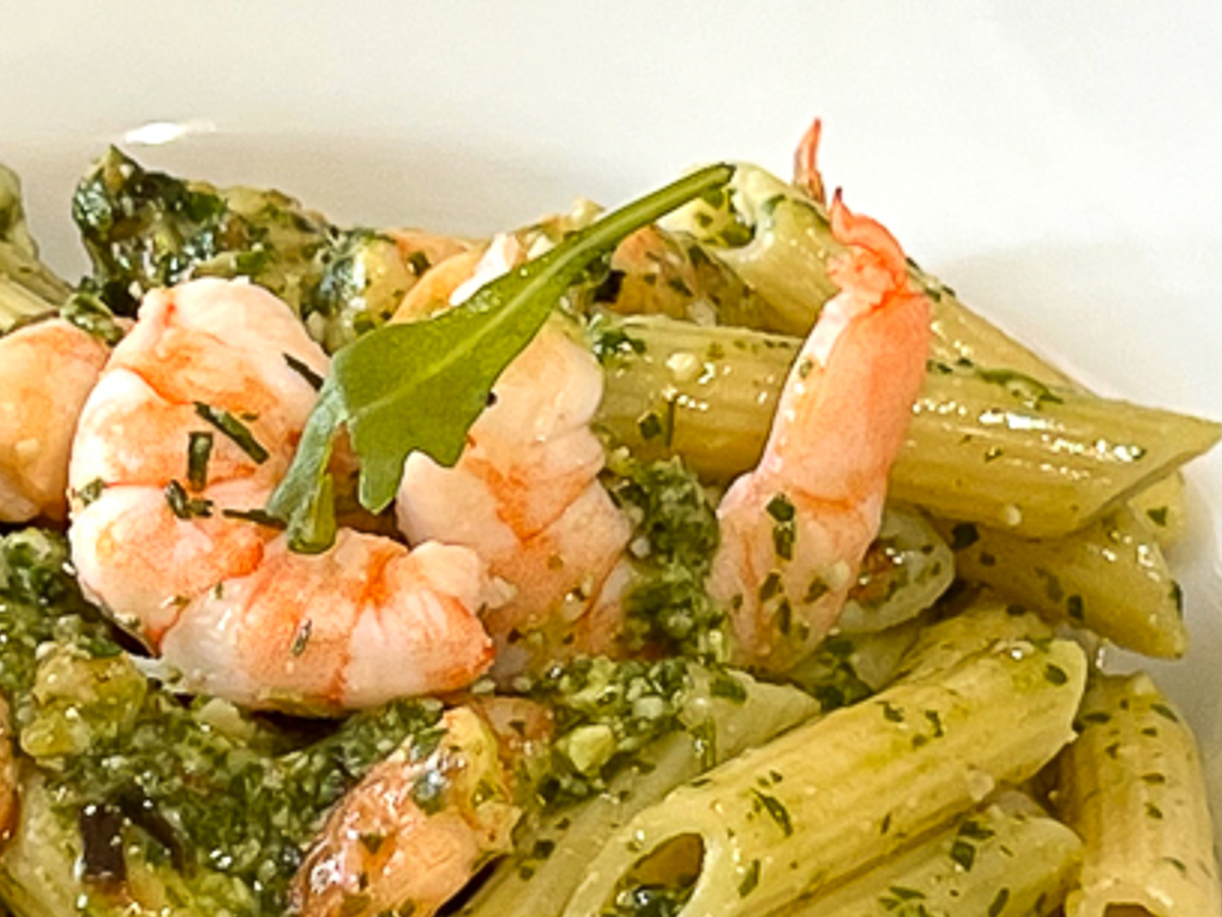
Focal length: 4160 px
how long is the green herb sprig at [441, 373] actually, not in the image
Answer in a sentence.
The true length of the green herb sprig at [441, 373], not its pixel size, is 41 mm.
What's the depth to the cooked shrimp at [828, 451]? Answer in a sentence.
Along the camera's viewing axis, the cooked shrimp at [828, 451] is 329 mm out.
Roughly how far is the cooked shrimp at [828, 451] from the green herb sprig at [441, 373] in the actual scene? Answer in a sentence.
The distance from the cooked shrimp at [828, 451] to the green herb sprig at [441, 373] is 41 mm.
